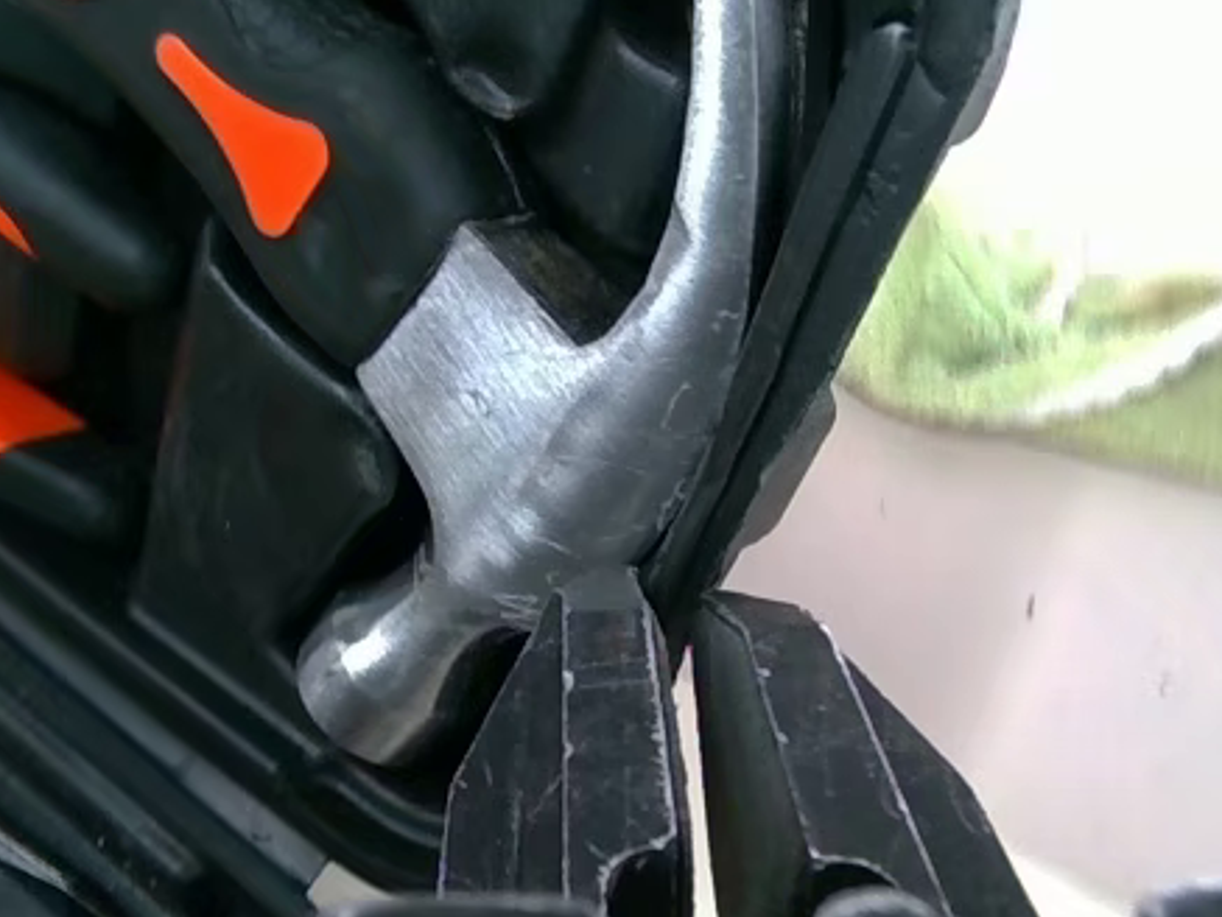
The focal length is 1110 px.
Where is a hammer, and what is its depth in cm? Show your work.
Location: (552, 434)
Opposite edges: (450, 252), (709, 437)
Size in the image = √((709 - 450)² + (437 - 252)²) = 318 px
Actual size ≈ 3.1 cm
Depth = focal length × actual size / size in the image = 1110 × 3.1 / 318 = 10.8 cm
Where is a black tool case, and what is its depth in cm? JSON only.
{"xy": [90, 663], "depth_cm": 16.9}
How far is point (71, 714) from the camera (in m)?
0.170
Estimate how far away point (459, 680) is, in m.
0.140
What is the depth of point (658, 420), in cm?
10.3
